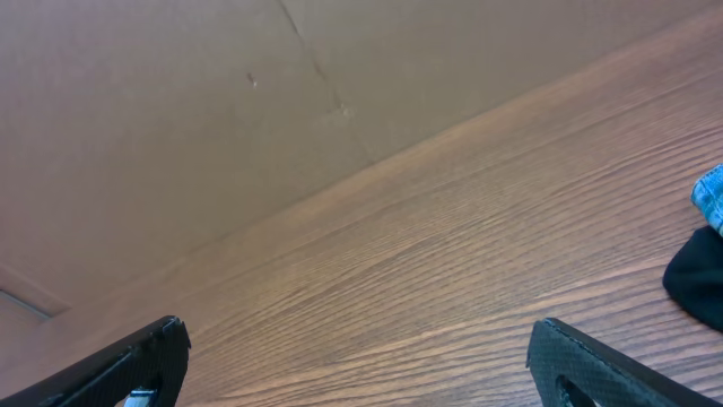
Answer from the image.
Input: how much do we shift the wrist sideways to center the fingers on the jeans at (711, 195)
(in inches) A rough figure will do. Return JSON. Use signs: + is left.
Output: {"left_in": -9}
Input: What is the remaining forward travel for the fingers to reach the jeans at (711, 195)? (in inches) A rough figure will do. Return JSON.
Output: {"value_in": 5}
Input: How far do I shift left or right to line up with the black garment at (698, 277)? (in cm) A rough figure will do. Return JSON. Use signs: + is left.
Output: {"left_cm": -20}
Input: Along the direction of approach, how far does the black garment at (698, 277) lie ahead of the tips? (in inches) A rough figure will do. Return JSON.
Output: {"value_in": 4}
